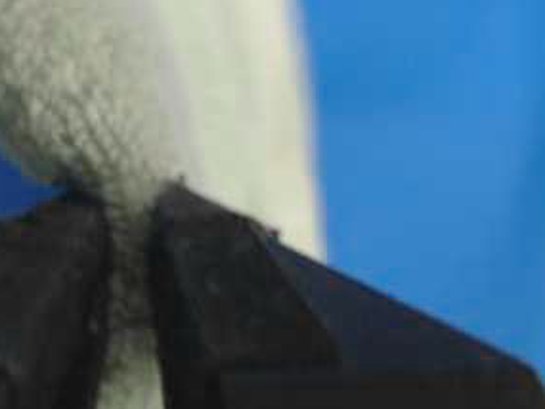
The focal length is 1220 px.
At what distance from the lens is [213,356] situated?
3.98 inches

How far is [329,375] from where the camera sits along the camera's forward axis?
0.095 meters

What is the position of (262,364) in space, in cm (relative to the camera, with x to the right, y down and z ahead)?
(-0.1, 1.3, 9.7)

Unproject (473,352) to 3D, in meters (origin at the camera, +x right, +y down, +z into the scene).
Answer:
(0.016, 0.012, 0.100)

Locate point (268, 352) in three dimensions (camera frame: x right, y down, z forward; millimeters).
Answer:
(0, 12, 99)

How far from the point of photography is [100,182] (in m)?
0.146

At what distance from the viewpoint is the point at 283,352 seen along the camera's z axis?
0.099 m

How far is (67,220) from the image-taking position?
0.444 ft

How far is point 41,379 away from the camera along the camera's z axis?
9.9 centimetres

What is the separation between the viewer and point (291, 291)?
11.3cm

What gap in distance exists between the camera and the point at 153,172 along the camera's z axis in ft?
0.491

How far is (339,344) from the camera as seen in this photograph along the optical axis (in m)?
0.101
